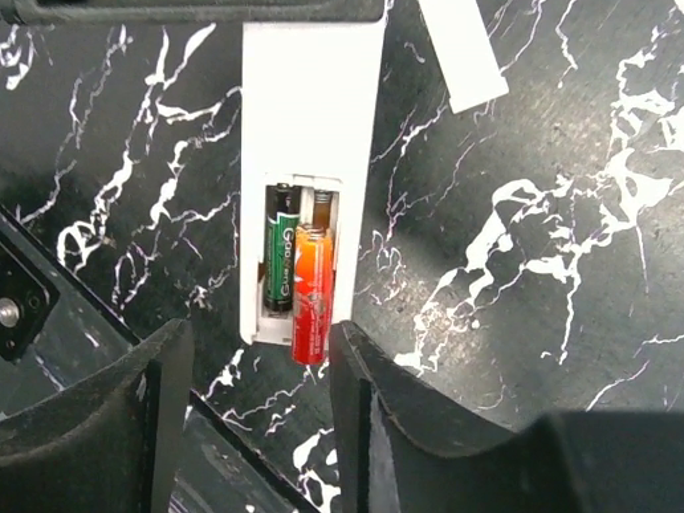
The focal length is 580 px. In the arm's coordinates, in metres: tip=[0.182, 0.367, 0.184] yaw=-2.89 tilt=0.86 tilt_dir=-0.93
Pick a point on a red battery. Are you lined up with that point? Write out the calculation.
Red battery: at (312, 239)
Going straight down, the gripper lands at: (296, 314)
Offset right in the picture: about 0.007 m
Offset up in the picture: about 0.023 m
Picture right, in the arm's axes = (cos(yaw), sin(yaw)) = (cos(-2.89), sin(-2.89)) = (-0.969, -0.249)
Picture up, in the arm's axes = (-sin(yaw), cos(yaw)) = (0.249, -0.969)
Move = offset right * picture right + offset up * picture up = 0.007 * (-0.969, -0.249) + 0.023 * (0.249, -0.969) = (-0.001, -0.024) m
New position = tip + move = (0.182, 0.367) + (-0.001, -0.024) = (0.181, 0.343) m
Distance to move = sqrt((-0.001)^2 + (-0.024)^2) = 0.024 m
Lined up (within 0.02 m)? 0.024 >= 0.02, so no
